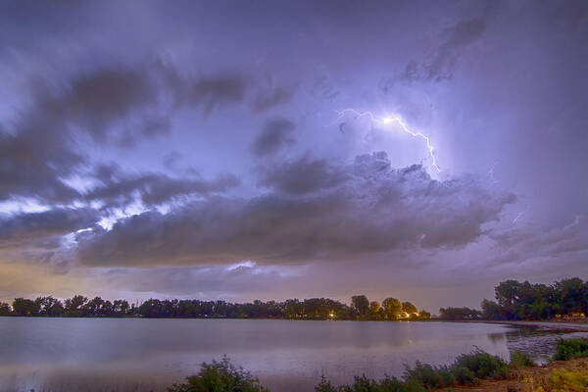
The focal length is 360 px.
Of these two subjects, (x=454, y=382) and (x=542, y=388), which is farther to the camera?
(x=454, y=382)

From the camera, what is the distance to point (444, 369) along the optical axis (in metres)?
23.7

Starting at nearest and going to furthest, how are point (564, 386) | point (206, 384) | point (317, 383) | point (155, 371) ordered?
point (564, 386), point (206, 384), point (317, 383), point (155, 371)

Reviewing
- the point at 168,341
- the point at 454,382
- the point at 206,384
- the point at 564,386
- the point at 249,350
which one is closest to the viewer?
the point at 564,386

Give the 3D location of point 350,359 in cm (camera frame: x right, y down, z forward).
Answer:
(662, 1917, 4206)

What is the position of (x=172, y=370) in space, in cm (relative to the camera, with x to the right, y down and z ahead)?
(-1116, 1614, 3303)

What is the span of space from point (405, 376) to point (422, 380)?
3024 mm

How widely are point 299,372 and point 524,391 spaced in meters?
20.8

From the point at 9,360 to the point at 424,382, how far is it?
1691 inches

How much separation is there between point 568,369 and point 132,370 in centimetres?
3334

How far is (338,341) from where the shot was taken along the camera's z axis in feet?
242

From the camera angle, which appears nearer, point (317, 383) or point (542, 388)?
point (542, 388)

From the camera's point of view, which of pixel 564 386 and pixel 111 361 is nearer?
pixel 564 386

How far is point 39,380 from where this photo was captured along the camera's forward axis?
28.1m

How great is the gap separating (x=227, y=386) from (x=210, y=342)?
58841 mm

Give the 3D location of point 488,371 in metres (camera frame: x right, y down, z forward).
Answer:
(13.40, 12.12, 24.67)

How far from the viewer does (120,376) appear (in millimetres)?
30062

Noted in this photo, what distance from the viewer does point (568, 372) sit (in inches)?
594

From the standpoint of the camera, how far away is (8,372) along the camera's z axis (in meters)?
31.3

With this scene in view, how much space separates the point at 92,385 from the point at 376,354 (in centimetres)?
3385

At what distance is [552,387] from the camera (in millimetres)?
15000

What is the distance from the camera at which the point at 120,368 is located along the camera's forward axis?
34.2 metres

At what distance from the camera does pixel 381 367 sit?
1328 inches
